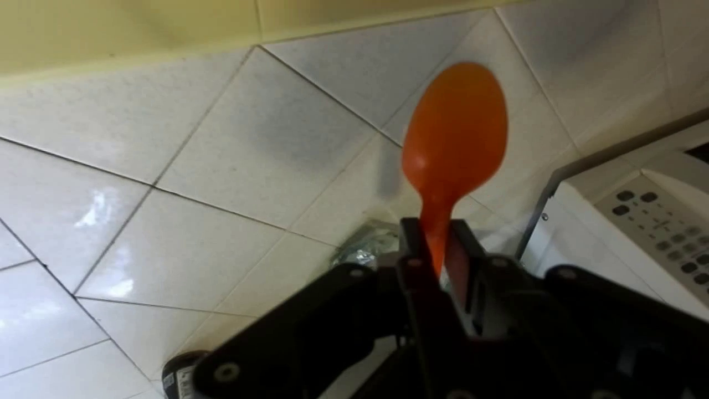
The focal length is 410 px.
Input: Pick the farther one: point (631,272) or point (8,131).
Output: Point (631,272), it's more distant.
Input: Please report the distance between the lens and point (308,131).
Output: 10.5 in, roughly.
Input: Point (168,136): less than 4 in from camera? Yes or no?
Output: no
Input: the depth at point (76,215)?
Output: I'd estimate 9.4 in.
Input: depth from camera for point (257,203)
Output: Around 11.5 in.
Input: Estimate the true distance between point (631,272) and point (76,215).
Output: It's about 18.7 in.
